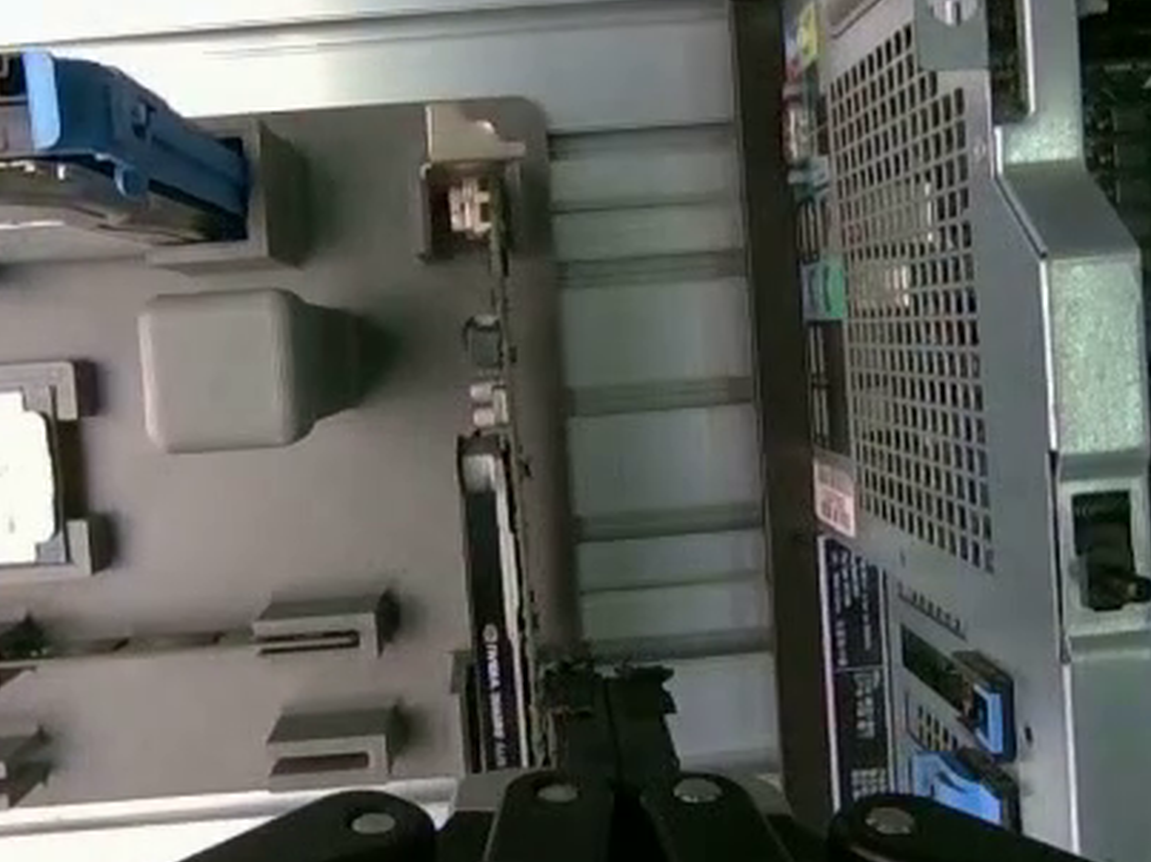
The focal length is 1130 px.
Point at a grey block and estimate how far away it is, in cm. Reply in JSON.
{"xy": [244, 363], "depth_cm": 20.3}
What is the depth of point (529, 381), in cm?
34.6
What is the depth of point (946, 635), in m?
0.239
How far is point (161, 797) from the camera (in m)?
0.347
